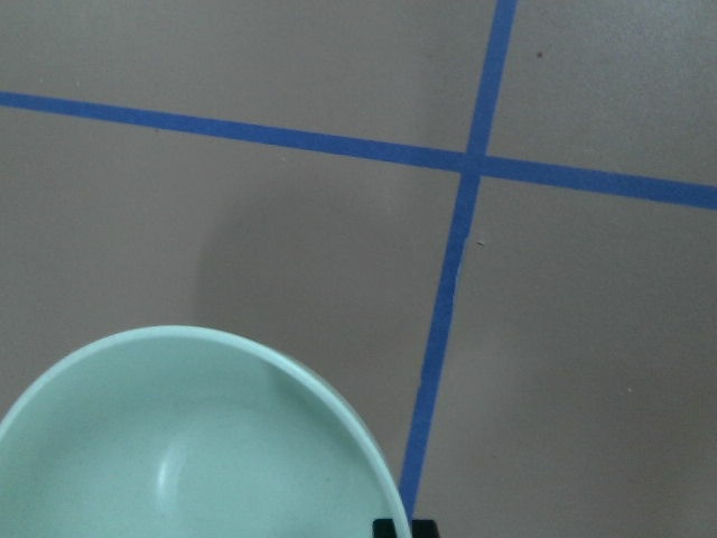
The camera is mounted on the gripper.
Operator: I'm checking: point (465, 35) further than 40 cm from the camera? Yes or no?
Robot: No.
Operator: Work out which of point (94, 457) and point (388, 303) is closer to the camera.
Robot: point (94, 457)
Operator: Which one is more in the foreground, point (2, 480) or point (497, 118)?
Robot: point (2, 480)
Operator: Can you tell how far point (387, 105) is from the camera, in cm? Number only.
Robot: 27.6
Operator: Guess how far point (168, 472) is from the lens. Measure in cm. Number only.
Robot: 19.8
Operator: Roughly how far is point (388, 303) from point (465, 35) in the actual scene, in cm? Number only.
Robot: 14.4
